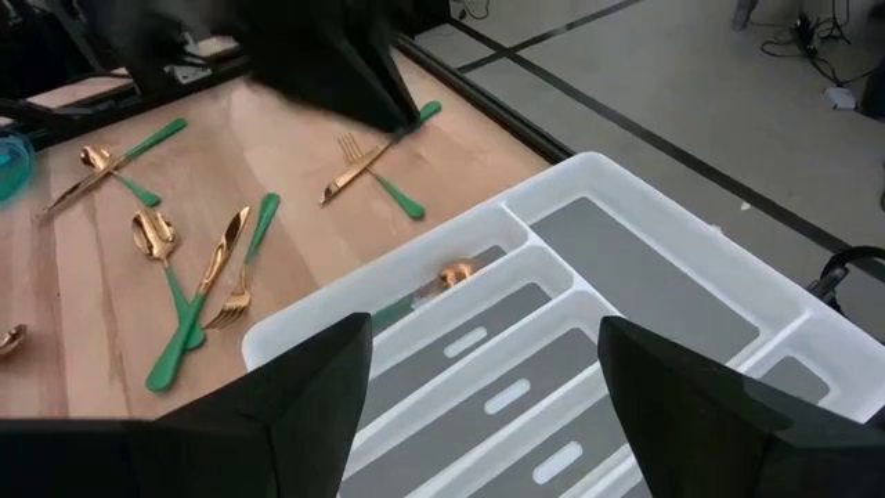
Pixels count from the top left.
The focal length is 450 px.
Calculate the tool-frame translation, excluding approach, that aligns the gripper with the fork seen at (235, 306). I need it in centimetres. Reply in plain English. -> To line the gripper up with the fork seen at (235, 306) in its own frame, it should move 21.5 centimetres to the left and 14.8 centimetres down.
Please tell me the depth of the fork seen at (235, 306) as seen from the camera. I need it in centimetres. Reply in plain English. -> Looking through the camera, the fork seen at (235, 306) is about 43.4 centimetres away.
